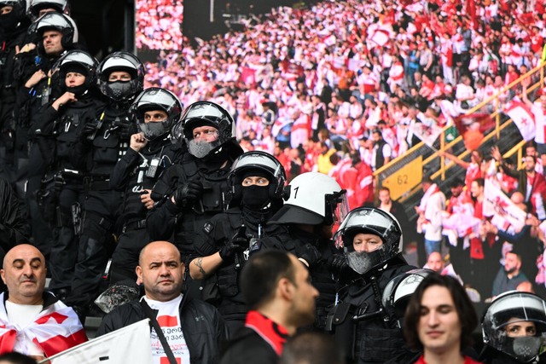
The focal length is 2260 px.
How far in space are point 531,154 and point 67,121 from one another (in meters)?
7.04

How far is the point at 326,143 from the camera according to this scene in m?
23.6

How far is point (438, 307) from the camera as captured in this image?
33.2 feet

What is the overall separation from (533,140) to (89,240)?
7.71 metres

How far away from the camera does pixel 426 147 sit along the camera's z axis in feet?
77.7

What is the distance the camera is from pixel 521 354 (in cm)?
1246

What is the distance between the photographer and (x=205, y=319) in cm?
1276

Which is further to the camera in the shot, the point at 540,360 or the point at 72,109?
the point at 72,109

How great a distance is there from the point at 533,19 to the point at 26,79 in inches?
238

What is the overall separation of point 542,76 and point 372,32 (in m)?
1.85

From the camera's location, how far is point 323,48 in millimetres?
23717

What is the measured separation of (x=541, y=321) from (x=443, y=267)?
35.1 feet

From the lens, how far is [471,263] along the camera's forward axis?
23360 mm

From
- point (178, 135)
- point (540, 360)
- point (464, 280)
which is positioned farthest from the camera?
point (464, 280)

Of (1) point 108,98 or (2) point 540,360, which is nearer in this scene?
(2) point 540,360

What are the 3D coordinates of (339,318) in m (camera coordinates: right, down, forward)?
(0.39, 0.80, 13.22)

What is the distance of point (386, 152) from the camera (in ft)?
77.4

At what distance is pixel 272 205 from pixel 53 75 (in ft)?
16.3

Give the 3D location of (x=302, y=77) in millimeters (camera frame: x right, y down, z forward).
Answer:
(309, -1101, 23691)

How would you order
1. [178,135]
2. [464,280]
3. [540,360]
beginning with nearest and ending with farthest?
[540,360] < [178,135] < [464,280]

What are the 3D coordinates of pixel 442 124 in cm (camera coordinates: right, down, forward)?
(178, -61, 2376)

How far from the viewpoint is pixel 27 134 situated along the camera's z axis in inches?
792

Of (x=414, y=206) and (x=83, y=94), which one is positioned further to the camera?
(x=414, y=206)
